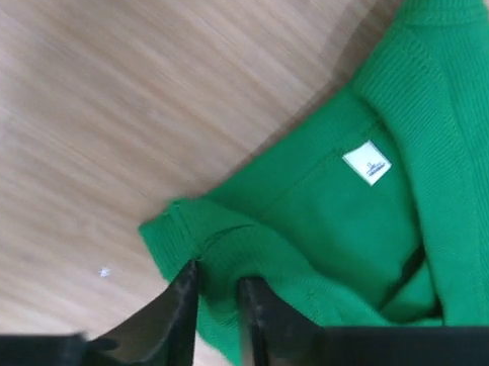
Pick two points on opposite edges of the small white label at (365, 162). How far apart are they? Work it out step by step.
Physical span ≈ 1.2 cm
Edges: (356, 172), (378, 150)
Span in pixels = √((378 - 356)² + (172 - 150)²) = 31 px
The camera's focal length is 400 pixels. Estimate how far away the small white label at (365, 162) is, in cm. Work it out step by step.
Distance from the camera = focal length × physical span / span in pixels = 400 × 1.2 / 31 = 15.5 cm
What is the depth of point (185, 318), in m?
0.093
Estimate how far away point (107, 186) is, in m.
0.148
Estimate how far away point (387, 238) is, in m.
0.177
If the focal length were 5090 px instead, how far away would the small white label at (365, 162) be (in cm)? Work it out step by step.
Distance from the camera = focal length × physical span / span in pixels = 5090 × 1.2 / 31 = 197.0 cm
